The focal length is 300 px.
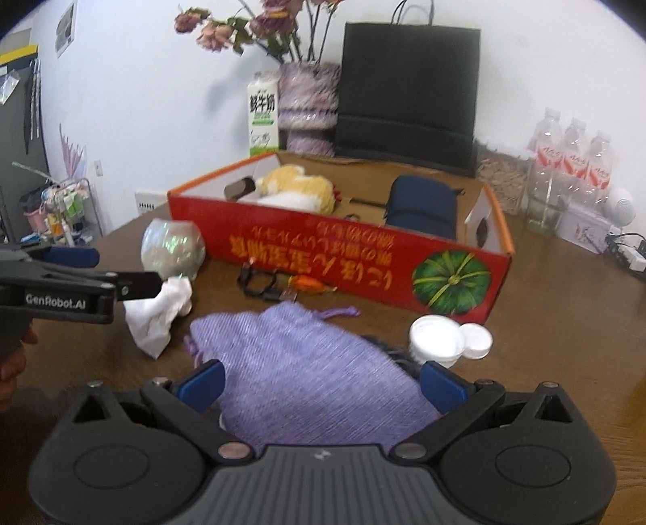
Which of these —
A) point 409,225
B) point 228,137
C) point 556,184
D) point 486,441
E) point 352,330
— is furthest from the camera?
point 228,137

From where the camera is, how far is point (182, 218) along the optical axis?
292 millimetres

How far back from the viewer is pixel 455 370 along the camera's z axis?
195 millimetres

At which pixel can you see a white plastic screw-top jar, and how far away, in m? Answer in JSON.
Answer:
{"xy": [436, 337], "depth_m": 0.198}

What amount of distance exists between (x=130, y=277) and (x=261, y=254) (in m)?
0.134

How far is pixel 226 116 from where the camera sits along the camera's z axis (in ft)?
2.404

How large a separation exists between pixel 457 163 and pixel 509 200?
11.8 centimetres

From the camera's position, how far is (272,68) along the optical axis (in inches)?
23.69

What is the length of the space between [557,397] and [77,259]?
333mm

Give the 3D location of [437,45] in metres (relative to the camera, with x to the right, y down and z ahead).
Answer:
(0.191, -0.416, 0.352)

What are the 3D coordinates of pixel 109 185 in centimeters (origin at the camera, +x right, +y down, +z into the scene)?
(-111.7, -55.3, 119.8)

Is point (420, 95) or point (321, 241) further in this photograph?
point (420, 95)

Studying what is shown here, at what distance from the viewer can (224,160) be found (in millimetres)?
823

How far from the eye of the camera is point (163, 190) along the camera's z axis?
1.019m

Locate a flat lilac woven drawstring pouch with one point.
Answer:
(307, 364)

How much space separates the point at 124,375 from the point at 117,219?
5.123 ft

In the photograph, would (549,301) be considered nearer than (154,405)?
No

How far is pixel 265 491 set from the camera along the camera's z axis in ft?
0.142

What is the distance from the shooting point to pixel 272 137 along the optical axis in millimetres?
613
